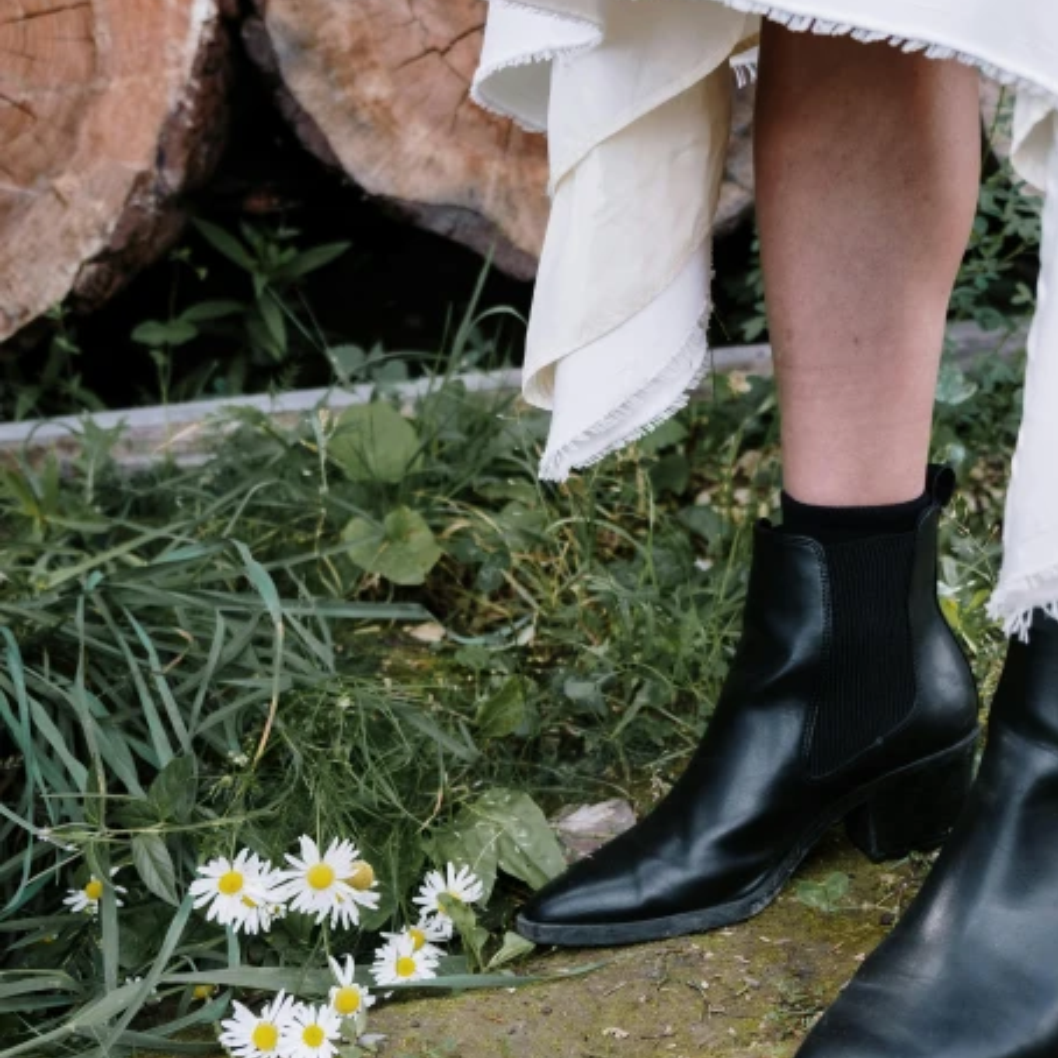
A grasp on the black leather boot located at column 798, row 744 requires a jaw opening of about 12 cm.
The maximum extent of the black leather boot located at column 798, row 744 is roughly 26 cm.
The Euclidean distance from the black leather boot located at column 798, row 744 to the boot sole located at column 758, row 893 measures 7 cm.
